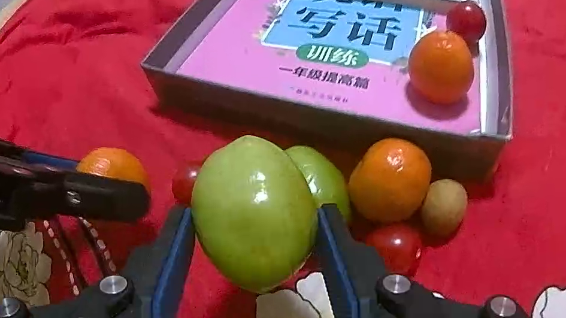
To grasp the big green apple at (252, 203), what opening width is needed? 0.038 metres.
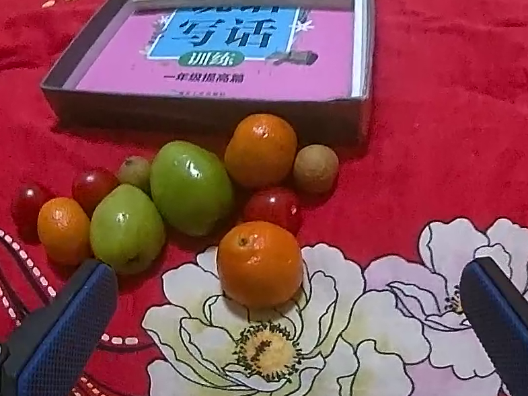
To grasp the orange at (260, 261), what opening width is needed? 0.038 metres.
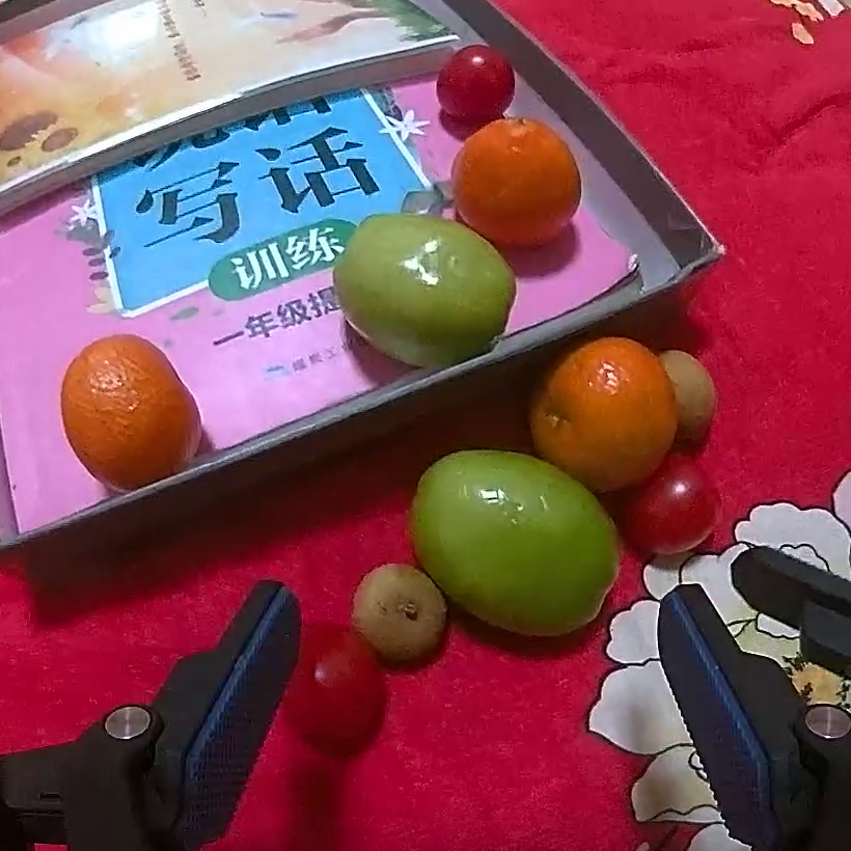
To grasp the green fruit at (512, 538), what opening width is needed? 0.053 metres.
